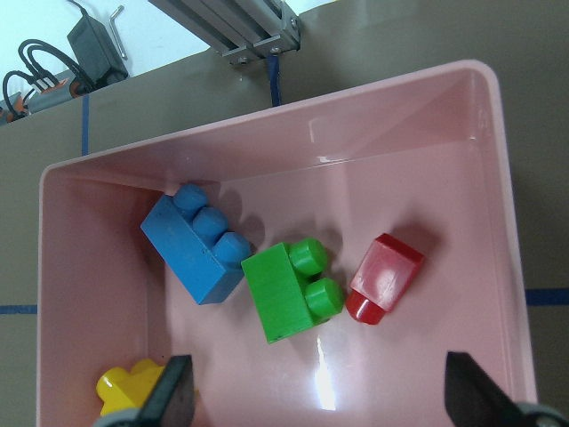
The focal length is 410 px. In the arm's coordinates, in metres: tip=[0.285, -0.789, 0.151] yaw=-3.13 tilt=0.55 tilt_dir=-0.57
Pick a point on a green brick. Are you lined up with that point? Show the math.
Green brick: at (295, 302)
Where the gripper would land: (400, 328)
Error right in the picture ≈ -0.063 m
Error up in the picture ≈ 0.020 m
Picture right, in the arm's axes = (cos(yaw), sin(yaw)) = (cos(-3.13), sin(-3.13)) = (-1.000, -0.012)
Picture up, in the arm's axes = (-sin(yaw), cos(yaw)) = (0.012, -1.000)
Move = error right · picture right + error up · picture up = -0.063 · (-1.000, -0.012) + 0.020 · (0.012, -1.000) = (0.063, -0.019) m
Goal = tip + move = (0.285, -0.789) + (0.063, -0.019) = (0.348, -0.808) m
Distance to move = √(0.063² + (-0.019)²) = 0.066 m
Lined up (within 0.02 m)? 0.066 ≥ 0.02, so no
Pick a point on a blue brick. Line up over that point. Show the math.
Blue brick: at (187, 230)
Where the gripper would land: (400, 328)
Error right in the picture ≈ -0.159 m
Error up in the picture ≈ 0.078 m
Picture right, in the arm's axes = (cos(yaw), sin(yaw)) = (cos(-3.13), sin(-3.13)) = (-1.000, -0.012)
Picture up, in the arm's axes = (-sin(yaw), cos(yaw)) = (0.012, -1.000)
Move = error right · picture right + error up · picture up = -0.159 · (-1.000, -0.012) + 0.078 · (0.012, -1.000) = (0.160, -0.076) m
Goal = tip + move = (0.285, -0.789) + (0.160, -0.076) = (0.445, -0.865) m
Distance to move = √(0.160² + (-0.076)²) = 0.177 m
Already lined up (within 0.02 m)? 0.177 ≥ 0.02, so no
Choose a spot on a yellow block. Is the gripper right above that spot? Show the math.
Yellow block: at (123, 390)
Where the gripper would land: (400, 328)
Error right in the picture ≈ -0.204 m
Error up in the picture ≈ -0.047 m
Picture right, in the arm's axes = (cos(yaw), sin(yaw)) = (cos(-3.13), sin(-3.13)) = (-1.000, -0.012)
Picture up, in the arm's axes = (-sin(yaw), cos(yaw)) = (0.012, -1.000)
Move = error right · picture right + error up · picture up = -0.204 · (-1.000, -0.012) + (-0.047) · (0.012, -1.000) = (0.203, 0.049) m
Goal = tip + move = (0.285, -0.789) + (0.203, 0.049) = (0.488, -0.740) m
Distance to move = √(0.203² + 0.049²) = 0.209 m
Lined up (within 0.02 m)? 0.209 ≥ 0.02, so no
